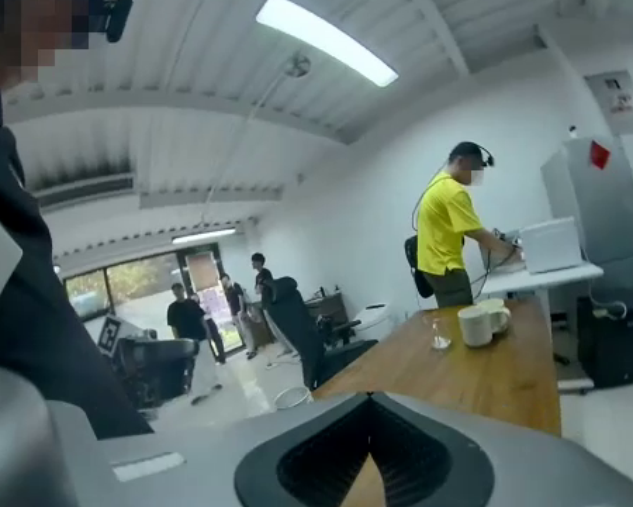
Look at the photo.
Range to the spot at pixel column 314, row 179? I need it in m. Roughly is fine. 3.4 meters.
Is distance camera to the mug at column 484, row 324 smaller than 0.2 meters? (Y/N) N.
Range to the spot at pixel column 487, row 110? I need it in m. Roughly is fine. 1.4 meters.
Quick one: depth of the spot at pixel column 380, row 188? I need it in m. Roughly is fine. 2.5 meters.
